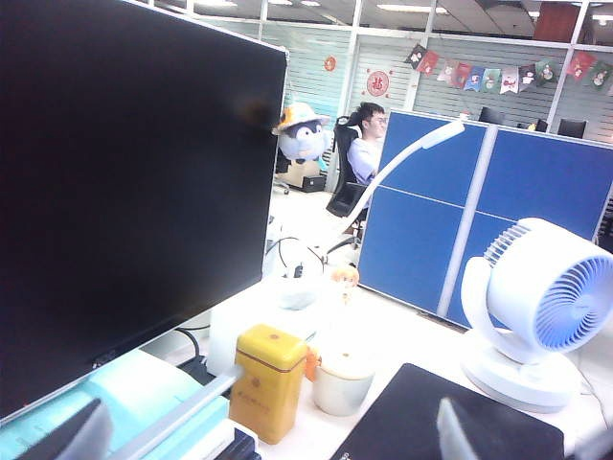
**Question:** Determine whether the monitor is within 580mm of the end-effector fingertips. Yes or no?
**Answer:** Yes.

